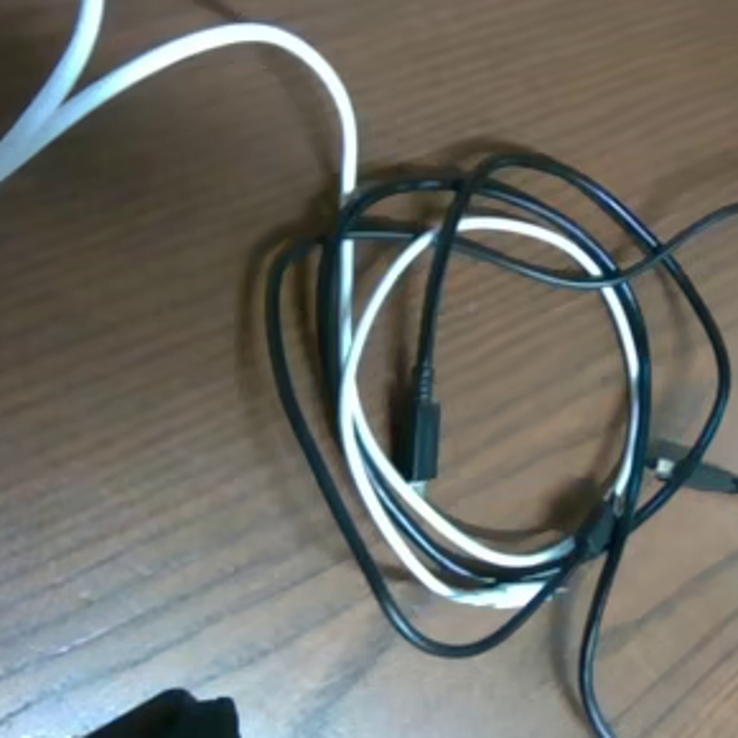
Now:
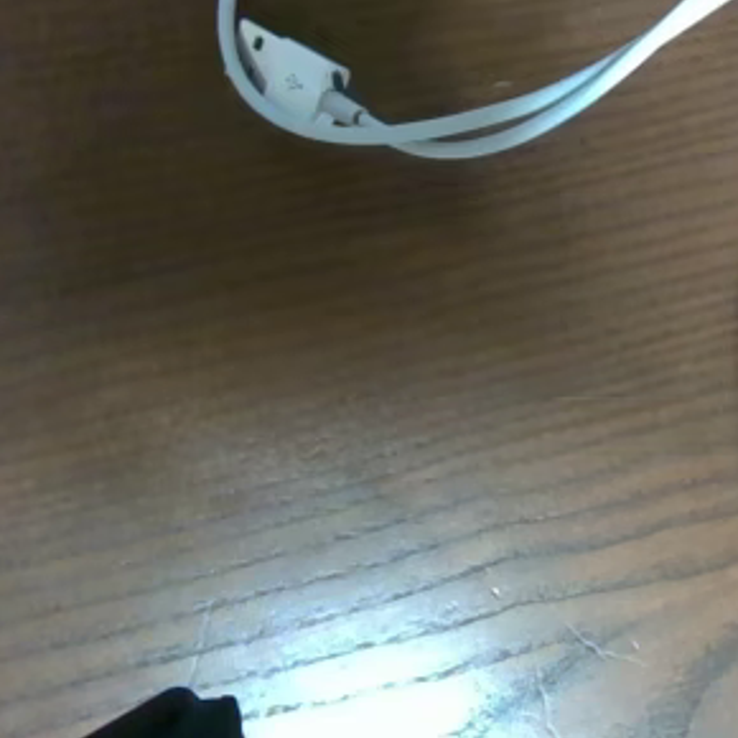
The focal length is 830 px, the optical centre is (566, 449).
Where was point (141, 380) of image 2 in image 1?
out of view
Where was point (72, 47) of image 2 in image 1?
out of view
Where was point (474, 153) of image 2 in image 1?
out of view
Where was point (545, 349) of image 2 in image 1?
[27, 477]
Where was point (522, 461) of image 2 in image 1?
[28, 598]
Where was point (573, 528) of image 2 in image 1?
[108, 649]
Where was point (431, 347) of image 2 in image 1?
out of view
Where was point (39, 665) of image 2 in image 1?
out of view
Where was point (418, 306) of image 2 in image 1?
out of view
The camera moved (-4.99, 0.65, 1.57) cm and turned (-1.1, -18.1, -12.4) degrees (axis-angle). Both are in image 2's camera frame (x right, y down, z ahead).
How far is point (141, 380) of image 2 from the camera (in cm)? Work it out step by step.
In image 1: out of view, so can't triangulate
Depth ≈ 16.6 cm
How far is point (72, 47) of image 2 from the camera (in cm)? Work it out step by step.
In image 1: out of view, so can't triangulate
Depth ≈ 15.7 cm
